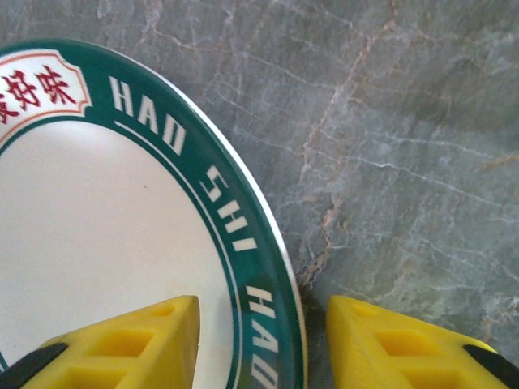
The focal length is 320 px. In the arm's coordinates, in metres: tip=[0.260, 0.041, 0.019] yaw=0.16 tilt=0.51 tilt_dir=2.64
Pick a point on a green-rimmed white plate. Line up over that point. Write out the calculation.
Green-rimmed white plate: at (122, 227)
Where the gripper would land: (264, 310)
Gap right in the image ≈ -0.057 m
Gap up in the image ≈ 0.019 m
Image right, in the arm's axes = (cos(yaw), sin(yaw)) = (cos(0.16), sin(0.16)) = (0.987, 0.159)
Image up, in the arm's axes = (-sin(yaw), cos(yaw)) = (-0.159, 0.987)
Move = gap right * image right + gap up * image up = -0.057 * (0.987, 0.159) + 0.019 * (-0.159, 0.987) = (-0.059, 0.010) m
New position = tip + move = (0.260, 0.041) + (-0.059, 0.010) = (0.201, 0.051) m
Length of the move = sqrt((-0.059)^2 + 0.010^2) = 0.060 m
Lined up already (within 0.02 m)? 0.060 >= 0.02, so no
